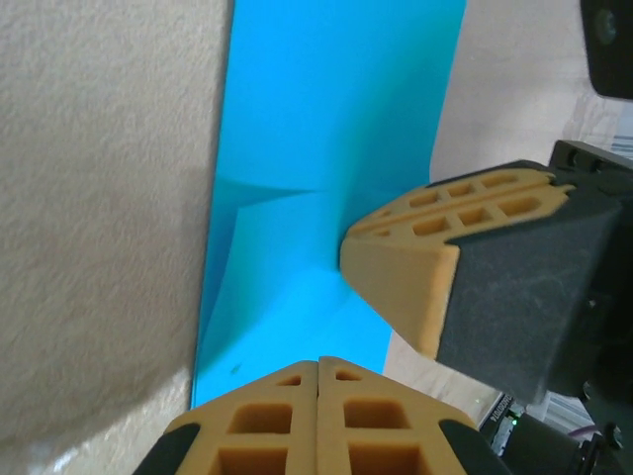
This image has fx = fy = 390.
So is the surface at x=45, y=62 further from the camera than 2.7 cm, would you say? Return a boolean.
True
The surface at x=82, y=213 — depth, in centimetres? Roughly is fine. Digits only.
7
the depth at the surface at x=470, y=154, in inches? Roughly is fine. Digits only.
7
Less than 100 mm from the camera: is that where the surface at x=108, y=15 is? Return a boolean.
True
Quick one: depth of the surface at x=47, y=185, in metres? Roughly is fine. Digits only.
0.06
